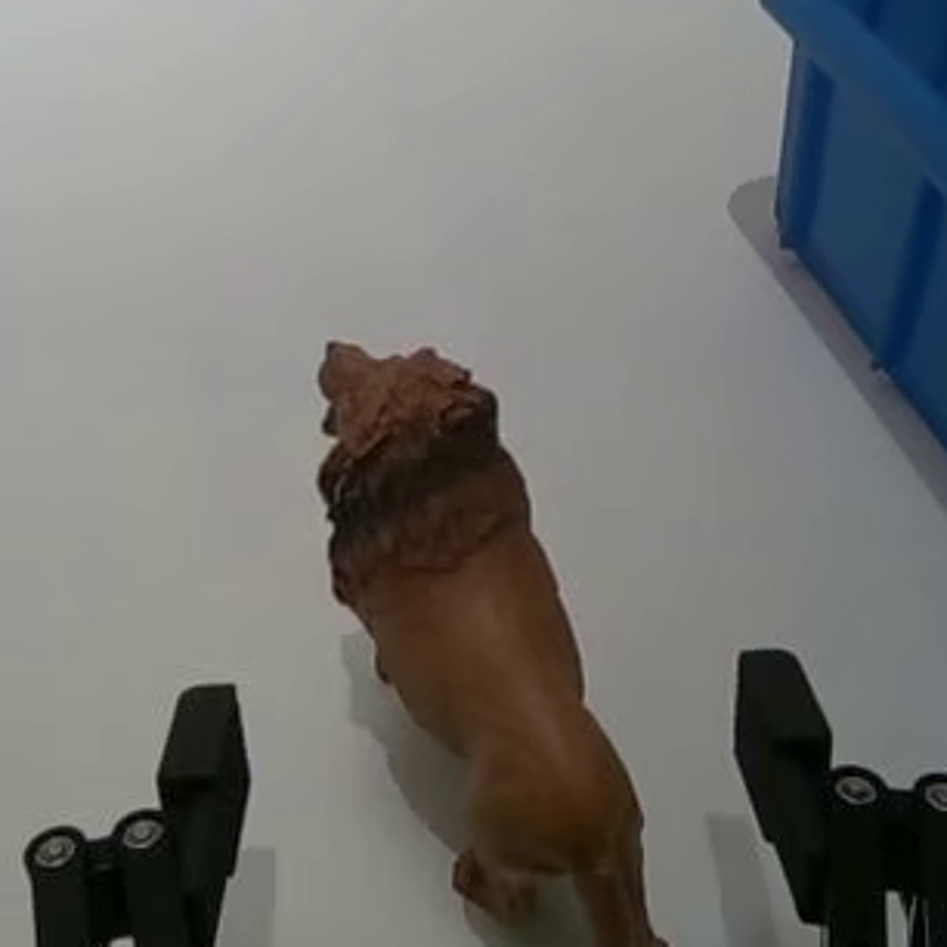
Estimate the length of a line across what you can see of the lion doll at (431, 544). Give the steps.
Real size ≈ 7.9 cm
Opposite edges: (363, 350), (550, 878)
Size in pixels = sqrt((550 - 363)^2 + (878 - 350)^2) = 560 px
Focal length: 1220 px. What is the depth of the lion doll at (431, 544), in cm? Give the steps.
Depth = focal length * real size / size in pixels = 1220 * 7.9 / 560 = 17.2 cm
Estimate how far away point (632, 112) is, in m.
0.352
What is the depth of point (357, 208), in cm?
32.3
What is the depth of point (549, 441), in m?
0.264
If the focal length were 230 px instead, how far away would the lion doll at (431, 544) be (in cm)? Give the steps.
Depth = focal length * real size / size in pixels = 230 * 7.9 / 560 = 3.2 cm
